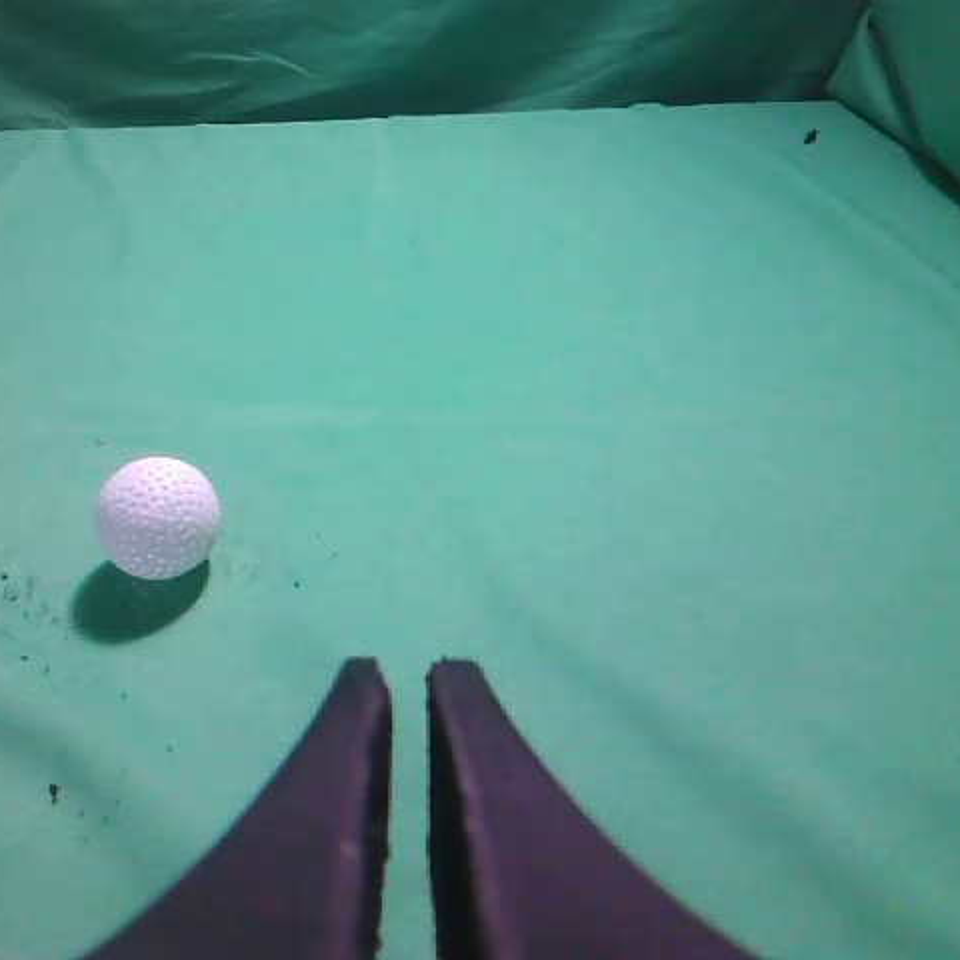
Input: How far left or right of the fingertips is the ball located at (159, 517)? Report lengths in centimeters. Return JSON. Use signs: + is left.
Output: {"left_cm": 7.2}
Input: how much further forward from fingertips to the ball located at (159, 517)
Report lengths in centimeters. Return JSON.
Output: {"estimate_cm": 17.2}
